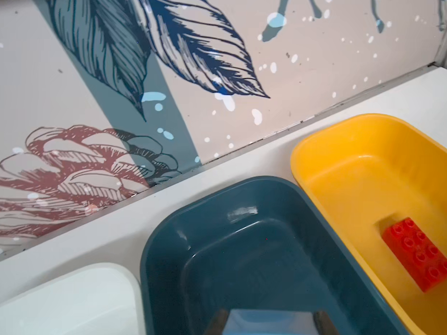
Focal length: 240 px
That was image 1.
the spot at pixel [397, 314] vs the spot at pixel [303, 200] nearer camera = The spot at pixel [397, 314]
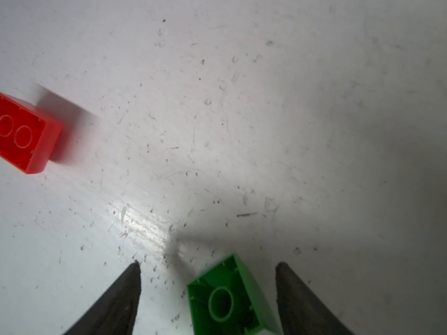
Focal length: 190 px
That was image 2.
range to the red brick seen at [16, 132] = 102 millimeters
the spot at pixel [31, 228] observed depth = 119 millimeters
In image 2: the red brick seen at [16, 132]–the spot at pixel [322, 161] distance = 177 millimeters
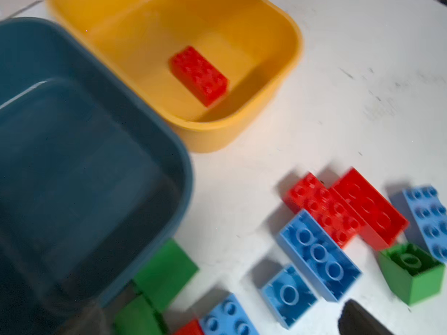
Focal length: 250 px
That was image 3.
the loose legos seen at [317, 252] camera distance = 209 millimeters
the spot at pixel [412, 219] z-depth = 226 millimeters
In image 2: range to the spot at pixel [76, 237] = 116 millimeters
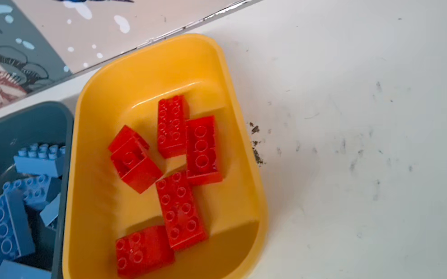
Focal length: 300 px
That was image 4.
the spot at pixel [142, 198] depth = 313 millimeters
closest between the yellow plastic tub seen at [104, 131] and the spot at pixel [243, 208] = The spot at pixel [243, 208]
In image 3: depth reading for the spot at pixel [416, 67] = 326 millimeters
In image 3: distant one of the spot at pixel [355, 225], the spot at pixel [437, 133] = The spot at pixel [437, 133]
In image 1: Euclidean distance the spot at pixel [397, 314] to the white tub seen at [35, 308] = 301 millimeters
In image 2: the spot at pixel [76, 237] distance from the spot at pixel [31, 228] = 36 millimeters
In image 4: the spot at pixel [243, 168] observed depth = 300 millimeters
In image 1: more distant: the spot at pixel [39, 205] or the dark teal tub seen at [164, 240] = The spot at pixel [39, 205]
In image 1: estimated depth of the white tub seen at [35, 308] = 245 millimeters
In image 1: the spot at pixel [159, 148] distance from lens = 389 millimeters
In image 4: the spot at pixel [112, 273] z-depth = 271 millimeters
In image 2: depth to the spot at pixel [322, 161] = 107 millimeters
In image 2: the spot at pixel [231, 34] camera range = 115 millimeters
